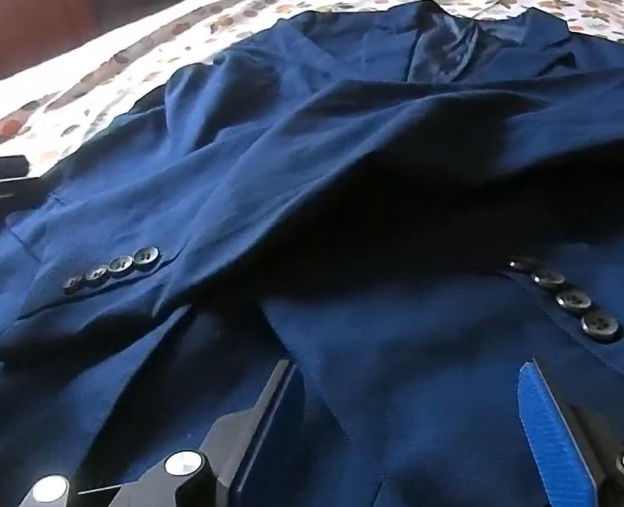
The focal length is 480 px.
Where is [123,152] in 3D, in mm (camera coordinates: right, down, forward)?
(-157, -80, 366)

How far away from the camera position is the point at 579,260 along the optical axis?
0.612 ft

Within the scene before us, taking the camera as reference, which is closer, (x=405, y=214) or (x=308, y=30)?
(x=405, y=214)

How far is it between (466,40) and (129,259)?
400mm

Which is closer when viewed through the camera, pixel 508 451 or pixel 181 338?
pixel 508 451

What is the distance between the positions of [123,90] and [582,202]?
479mm

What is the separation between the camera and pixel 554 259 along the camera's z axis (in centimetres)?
18.7

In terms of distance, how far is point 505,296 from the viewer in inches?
6.62

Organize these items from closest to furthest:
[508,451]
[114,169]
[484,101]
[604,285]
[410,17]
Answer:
[508,451]
[604,285]
[484,101]
[114,169]
[410,17]

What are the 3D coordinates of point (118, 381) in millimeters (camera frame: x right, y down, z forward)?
(-76, 47, 169)

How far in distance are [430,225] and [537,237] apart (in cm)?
5.0

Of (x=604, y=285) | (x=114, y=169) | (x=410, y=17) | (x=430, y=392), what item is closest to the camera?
(x=430, y=392)

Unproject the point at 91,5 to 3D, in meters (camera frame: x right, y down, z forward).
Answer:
(-0.702, -0.721, 1.197)

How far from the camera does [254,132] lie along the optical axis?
30.1cm

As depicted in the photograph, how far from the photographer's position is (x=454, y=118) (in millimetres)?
236

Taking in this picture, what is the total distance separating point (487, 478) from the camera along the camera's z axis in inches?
4.52

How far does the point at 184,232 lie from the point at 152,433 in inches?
4.35

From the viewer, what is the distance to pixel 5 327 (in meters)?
0.234

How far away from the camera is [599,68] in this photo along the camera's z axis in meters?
0.360

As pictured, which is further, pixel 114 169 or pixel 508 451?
pixel 114 169

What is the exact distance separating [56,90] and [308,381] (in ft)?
1.882

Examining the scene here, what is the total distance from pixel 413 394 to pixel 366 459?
25 millimetres

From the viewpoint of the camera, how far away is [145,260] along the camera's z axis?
0.231 m
